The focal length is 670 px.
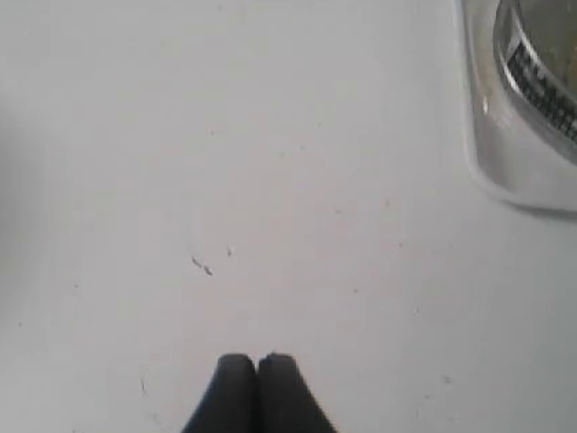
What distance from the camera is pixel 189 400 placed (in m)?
0.319

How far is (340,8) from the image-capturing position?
46.3 centimetres

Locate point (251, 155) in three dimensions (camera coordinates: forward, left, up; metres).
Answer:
(0.395, 0.022, 0.036)

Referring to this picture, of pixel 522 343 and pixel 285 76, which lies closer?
pixel 522 343

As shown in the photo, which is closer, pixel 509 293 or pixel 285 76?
pixel 509 293

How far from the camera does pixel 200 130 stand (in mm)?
399

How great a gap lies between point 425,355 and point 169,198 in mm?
160

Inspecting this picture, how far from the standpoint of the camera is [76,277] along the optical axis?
0.343m

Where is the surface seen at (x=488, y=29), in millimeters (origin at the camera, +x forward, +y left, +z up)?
(461, -132, 124)

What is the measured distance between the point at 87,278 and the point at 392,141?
195mm

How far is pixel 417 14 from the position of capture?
46.8 cm

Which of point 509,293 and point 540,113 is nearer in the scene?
point 509,293

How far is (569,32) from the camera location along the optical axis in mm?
455

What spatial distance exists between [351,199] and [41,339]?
182 mm

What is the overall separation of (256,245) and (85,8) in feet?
0.678

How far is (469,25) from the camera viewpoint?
1.511ft

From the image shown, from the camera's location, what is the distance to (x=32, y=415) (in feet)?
1.008
